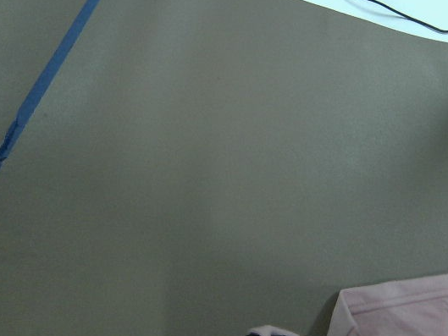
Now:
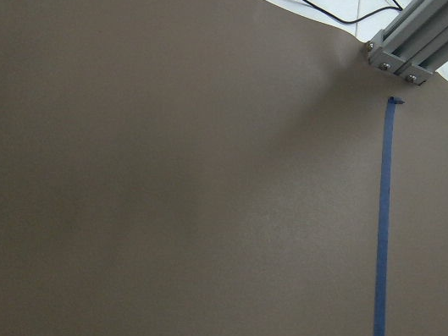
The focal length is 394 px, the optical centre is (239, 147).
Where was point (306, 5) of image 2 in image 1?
[402, 18]
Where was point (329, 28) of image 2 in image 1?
[446, 46]
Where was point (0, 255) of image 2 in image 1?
[157, 325]
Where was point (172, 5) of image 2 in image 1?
[283, 41]
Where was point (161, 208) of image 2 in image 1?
[305, 264]
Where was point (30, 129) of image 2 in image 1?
[168, 187]
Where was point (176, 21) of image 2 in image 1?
[289, 57]
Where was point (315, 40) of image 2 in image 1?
[435, 60]
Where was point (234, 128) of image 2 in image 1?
[366, 168]
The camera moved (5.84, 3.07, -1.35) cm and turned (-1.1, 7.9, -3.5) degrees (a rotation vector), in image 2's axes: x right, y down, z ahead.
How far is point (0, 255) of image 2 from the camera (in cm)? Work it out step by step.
Same point in image 1: (157, 325)
Lens distortion: small
Without the rotation = (157, 325) rotated by (1.1, -7.9, 3.5) degrees = (88, 316)
Parallax in x = 88 − 0 = 88 px
Pixels from centre = 88 − 239 = -151 px
Depth = (focal length × move right − pixels from centre × move ahead) / parallax = (394 × 5.84 − (-151) × (-1.35)) / 88 = (2300.96 − 203.85) / 88 = 2097.11 / 88 = 23.8 cm
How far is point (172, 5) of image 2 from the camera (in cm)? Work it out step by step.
Same point in image 1: (283, 41)
Lens distortion: small
Without the rotation = (283, 41) rotated by (1.1, -7.9, 3.5) degrees = (235, 35)
Parallax in x = 235 − 172 = 63 px
Pixels from centre = 235 − 239 = -4 px
Depth = (focal length × move right − pixels from centre × move ahead) / parallax = (394 × 5.84 − (-4) × (-1.35)) / 63 = (2300.96 − 5.4) / 63 = 2295.56 / 63 = 36.4 cm
